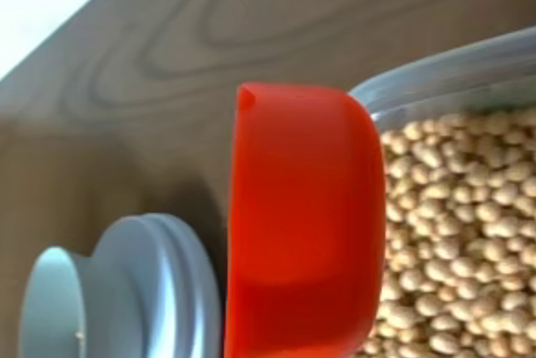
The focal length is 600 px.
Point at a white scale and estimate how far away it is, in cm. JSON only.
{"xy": [147, 245], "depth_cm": 38.4}
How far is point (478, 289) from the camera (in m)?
0.180
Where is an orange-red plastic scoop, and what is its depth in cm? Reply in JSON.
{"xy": [307, 219], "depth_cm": 9.8}
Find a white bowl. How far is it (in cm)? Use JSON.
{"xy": [83, 307], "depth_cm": 34.6}
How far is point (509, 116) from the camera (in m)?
0.178
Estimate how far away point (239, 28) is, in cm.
39.0
